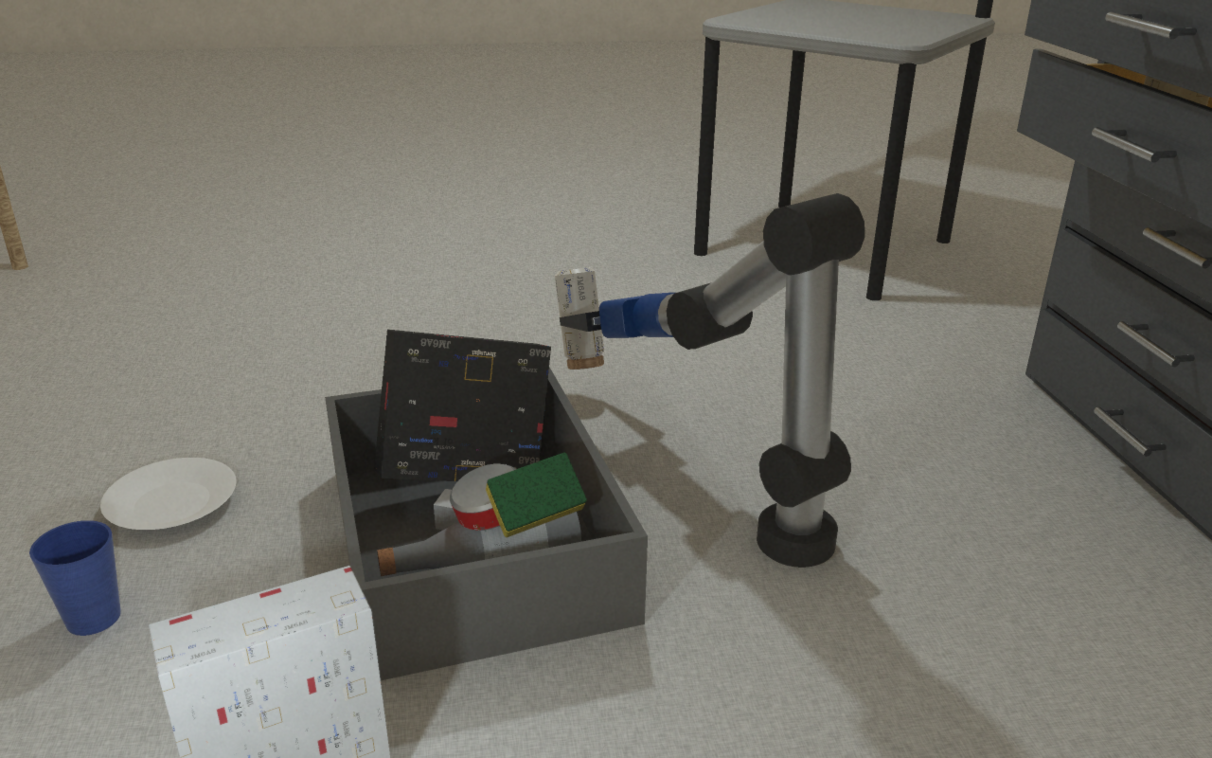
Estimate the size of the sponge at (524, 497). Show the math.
Real span ≈ 9.8 cm
Opposite edges: (494, 509), (577, 478)
Span in the image = √((577 - 494)² + (509 - 478)²) = 89 px
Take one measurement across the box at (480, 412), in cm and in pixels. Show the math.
Real span ≈ 20.5 cm
Opposite edges: (381, 403), (543, 418)
Span in the image = √((543 - 381)² + (418 - 403)²) = 163 px
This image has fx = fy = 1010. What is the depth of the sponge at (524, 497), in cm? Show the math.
Distance from the camera = focal length × real span / span in the image = 1010 × 9.8 / 89 = 111.2 cm
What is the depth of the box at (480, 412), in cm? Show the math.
Distance from the camera = focal length × real span / span in the image = 1010 × 20.5 / 163 = 127.0 cm
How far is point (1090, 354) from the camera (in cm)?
145.3
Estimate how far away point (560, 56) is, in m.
3.96
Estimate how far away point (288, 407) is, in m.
1.52
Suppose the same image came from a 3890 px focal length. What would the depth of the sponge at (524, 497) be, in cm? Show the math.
Distance from the camera = focal length × real span / span in the image = 3890 × 9.8 / 89 = 428.3 cm
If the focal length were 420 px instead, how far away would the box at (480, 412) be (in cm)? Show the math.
Distance from the camera = focal length × real span / span in the image = 420 × 20.5 / 163 = 52.8 cm
